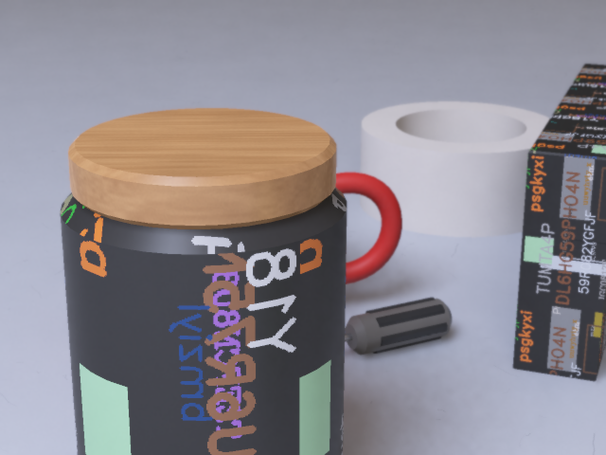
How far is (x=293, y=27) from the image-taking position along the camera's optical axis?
1246mm

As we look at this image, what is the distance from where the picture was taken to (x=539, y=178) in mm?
462

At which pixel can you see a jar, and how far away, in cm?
(205,285), 31.6 cm

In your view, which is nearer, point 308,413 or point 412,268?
point 308,413

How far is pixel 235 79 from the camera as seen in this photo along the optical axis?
1010 millimetres

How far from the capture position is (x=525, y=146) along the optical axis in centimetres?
63.9

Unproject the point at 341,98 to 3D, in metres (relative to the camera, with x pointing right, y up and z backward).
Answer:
(0.031, 0.105, -0.946)

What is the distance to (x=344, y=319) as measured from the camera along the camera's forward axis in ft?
1.175

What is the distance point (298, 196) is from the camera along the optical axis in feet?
1.060

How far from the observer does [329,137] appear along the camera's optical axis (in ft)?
1.141

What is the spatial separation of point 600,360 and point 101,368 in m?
0.244

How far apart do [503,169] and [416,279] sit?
9.0cm

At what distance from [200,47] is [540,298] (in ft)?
2.358

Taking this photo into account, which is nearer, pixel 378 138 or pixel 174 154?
pixel 174 154

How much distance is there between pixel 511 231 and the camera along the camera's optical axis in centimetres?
64.7

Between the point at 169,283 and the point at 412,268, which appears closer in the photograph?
the point at 169,283

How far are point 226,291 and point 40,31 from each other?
95.9 cm

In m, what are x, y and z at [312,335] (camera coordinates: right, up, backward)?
(0.003, -0.031, -0.337)
